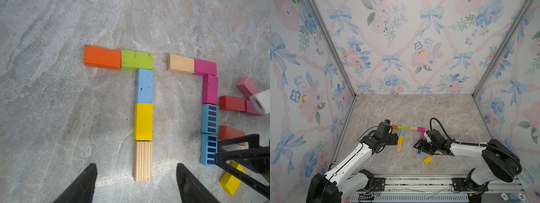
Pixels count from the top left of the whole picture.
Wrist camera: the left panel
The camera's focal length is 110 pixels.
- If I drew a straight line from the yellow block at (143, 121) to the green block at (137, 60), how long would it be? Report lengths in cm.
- 10.5 centimeters
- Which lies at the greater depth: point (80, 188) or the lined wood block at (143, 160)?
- the lined wood block at (143, 160)
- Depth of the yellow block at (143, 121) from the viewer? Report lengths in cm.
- 19.8 centimeters
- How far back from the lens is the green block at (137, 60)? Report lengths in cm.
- 21.0 centimeters
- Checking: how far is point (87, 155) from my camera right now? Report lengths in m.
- 0.184 meters
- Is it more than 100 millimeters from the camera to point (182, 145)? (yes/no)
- yes
